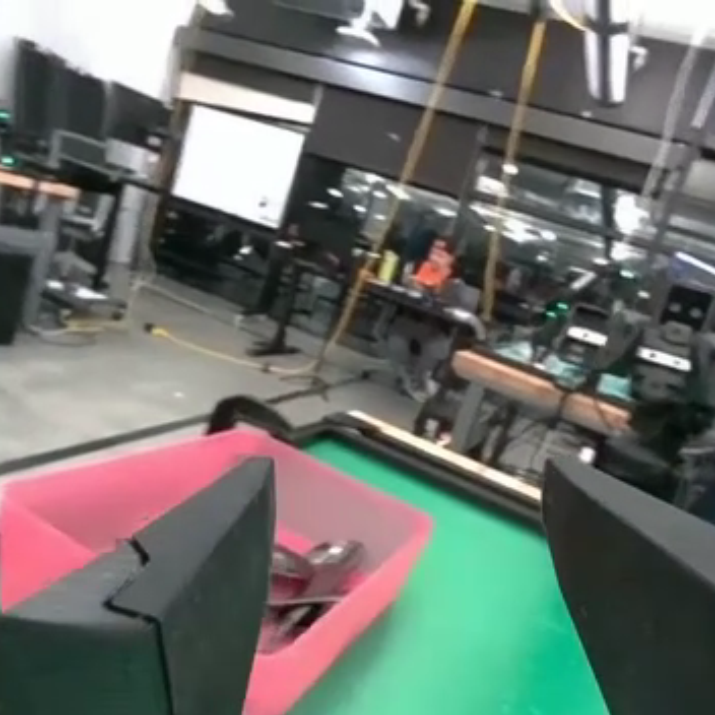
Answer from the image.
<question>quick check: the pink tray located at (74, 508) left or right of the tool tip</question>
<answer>Left.</answer>
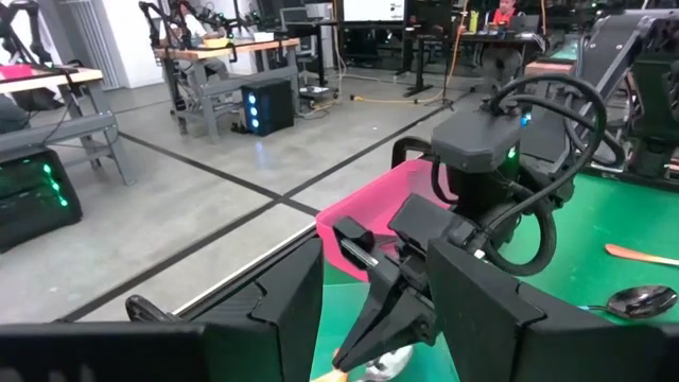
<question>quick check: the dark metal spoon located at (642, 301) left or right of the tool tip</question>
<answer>Right.</answer>
